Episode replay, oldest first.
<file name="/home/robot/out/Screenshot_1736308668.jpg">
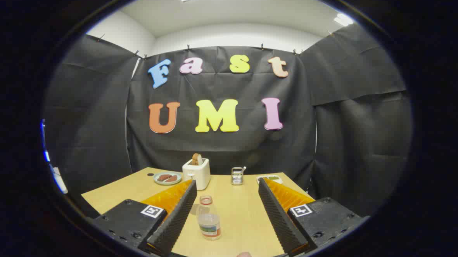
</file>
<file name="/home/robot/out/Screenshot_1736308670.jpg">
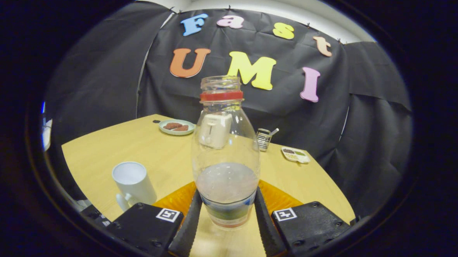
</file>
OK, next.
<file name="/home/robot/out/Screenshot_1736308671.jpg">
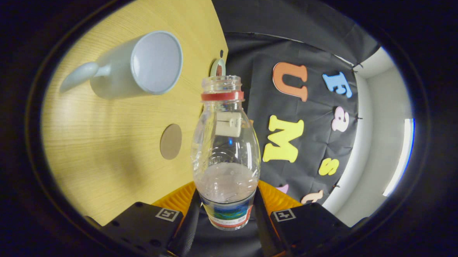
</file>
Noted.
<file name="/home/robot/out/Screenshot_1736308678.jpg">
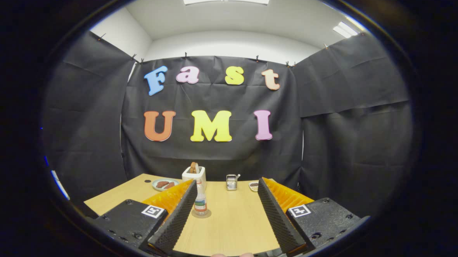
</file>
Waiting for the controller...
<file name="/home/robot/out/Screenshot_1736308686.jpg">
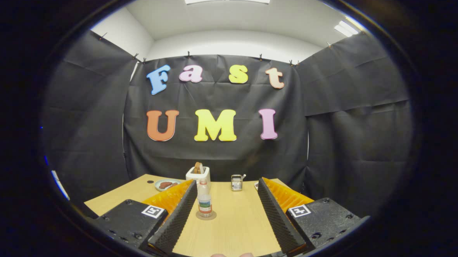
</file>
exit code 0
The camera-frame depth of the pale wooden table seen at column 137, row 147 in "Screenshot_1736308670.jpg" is 41.6 centimeters.
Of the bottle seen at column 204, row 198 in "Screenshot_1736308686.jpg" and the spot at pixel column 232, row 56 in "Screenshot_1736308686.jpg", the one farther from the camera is the spot at pixel column 232, row 56 in "Screenshot_1736308686.jpg".
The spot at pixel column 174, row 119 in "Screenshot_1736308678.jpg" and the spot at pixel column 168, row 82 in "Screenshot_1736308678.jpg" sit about 48.8 centimeters from each other.
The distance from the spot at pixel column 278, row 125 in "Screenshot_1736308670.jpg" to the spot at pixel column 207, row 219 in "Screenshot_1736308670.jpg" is 77.0 centimeters.
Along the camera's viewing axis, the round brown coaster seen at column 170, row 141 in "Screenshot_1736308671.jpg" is 35.8 centimeters out.
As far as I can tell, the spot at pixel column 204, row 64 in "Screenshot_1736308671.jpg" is 49.7 centimeters from the camera.
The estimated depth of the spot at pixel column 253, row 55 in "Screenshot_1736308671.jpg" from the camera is 79.1 centimeters.
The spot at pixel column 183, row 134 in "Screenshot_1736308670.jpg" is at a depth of 62.7 centimeters.
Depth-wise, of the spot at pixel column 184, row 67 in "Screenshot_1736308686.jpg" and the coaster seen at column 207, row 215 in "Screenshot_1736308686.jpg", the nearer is the coaster seen at column 207, row 215 in "Screenshot_1736308686.jpg".
